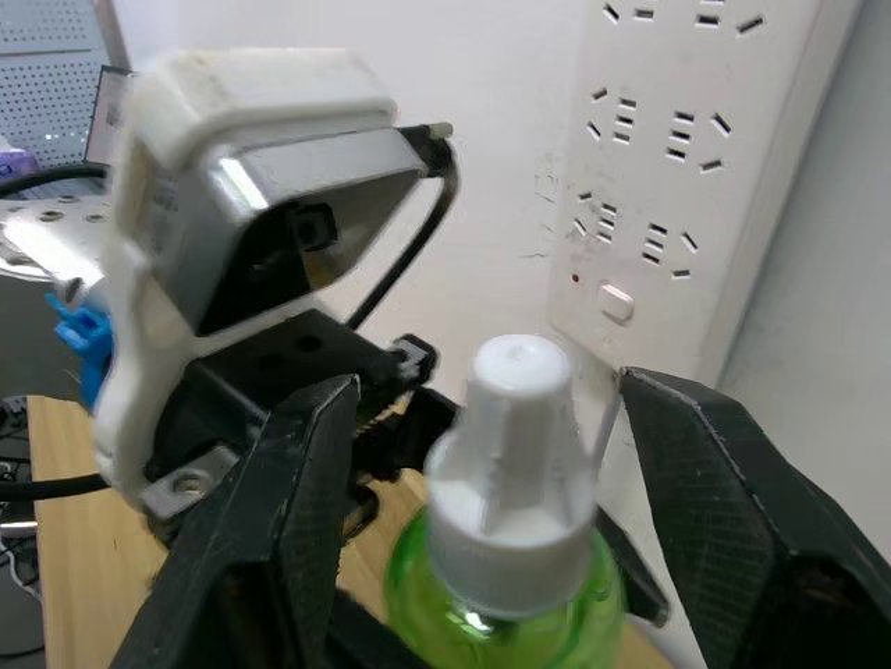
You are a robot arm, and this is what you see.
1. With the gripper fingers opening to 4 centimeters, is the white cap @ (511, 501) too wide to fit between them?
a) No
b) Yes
a
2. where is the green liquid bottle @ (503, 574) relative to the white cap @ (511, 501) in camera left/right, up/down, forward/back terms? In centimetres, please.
left by 0.1 centimeters, then down by 1.3 centimeters, then forward by 0.1 centimeters
